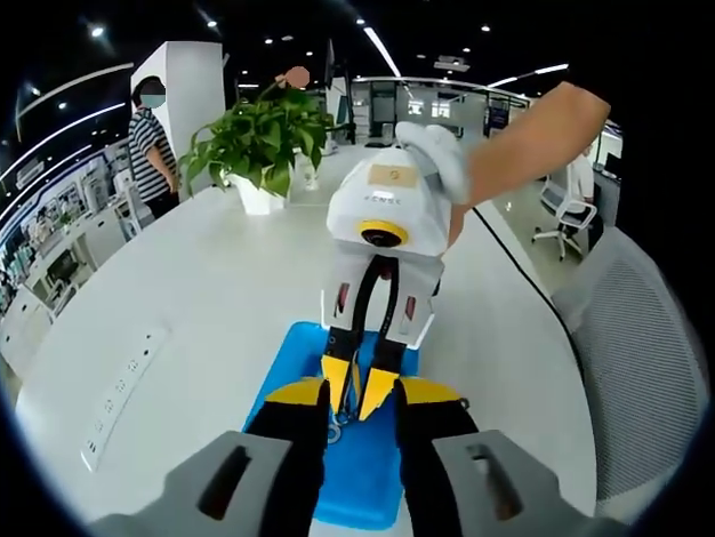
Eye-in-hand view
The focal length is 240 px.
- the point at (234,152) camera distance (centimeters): 42.5
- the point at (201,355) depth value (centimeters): 24.7
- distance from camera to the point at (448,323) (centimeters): 28.0
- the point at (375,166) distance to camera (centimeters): 12.0
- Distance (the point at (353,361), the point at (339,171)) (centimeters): 85.1
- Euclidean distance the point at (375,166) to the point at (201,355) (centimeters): 29.6
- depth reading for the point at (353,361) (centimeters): 16.7
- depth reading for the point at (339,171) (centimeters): 88.9
